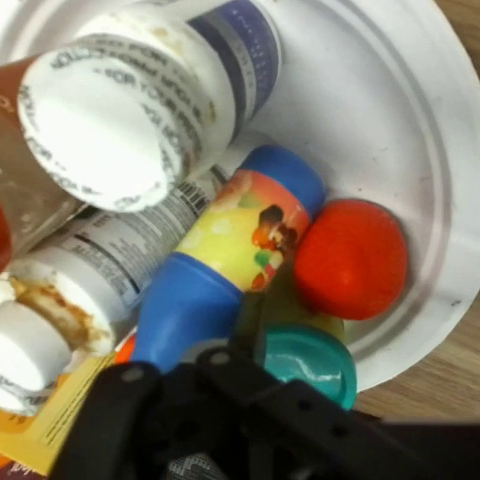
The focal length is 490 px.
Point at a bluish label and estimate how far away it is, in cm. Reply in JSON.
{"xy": [249, 53], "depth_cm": 14.2}
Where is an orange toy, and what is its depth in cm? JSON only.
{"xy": [351, 260], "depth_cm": 16.9}
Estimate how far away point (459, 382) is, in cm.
24.2
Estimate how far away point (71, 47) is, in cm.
10.8
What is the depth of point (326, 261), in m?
0.170
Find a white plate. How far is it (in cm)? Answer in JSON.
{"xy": [470, 173], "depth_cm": 16.2}
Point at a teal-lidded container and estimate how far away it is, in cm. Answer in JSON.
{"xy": [311, 363], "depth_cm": 17.3}
